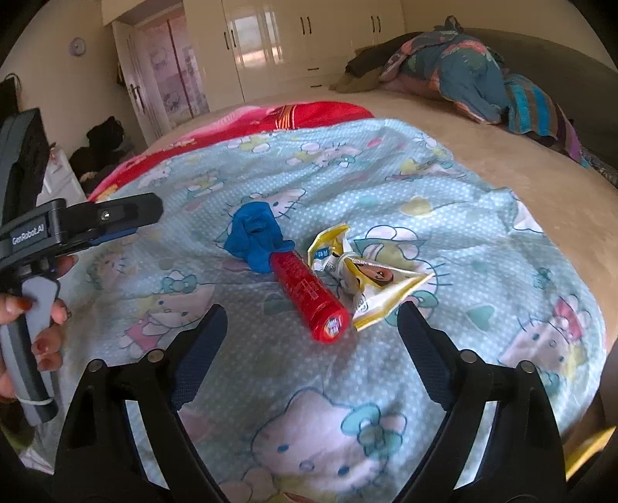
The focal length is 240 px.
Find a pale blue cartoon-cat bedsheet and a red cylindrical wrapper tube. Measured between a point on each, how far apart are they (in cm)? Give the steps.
Pale blue cartoon-cat bedsheet: pixel (347, 387), depth ≈ 13.4 cm
Red cylindrical wrapper tube: pixel (309, 296), depth ≈ 16.6 cm
Gap across the image ≈ 6.2 cm
Depth gap = 16.6 − 13.4 = 3.2 cm
Total distance = √(gap across the image² + depth gap²) = √(6.2² + 3.2²) = 7.0 cm
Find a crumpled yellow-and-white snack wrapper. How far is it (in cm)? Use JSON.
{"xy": [363, 279], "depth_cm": 18.0}
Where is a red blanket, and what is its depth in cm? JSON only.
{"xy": [309, 114], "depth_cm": 53.9}
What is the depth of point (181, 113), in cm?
273.6
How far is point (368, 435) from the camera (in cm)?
11.2
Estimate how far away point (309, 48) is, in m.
1.883
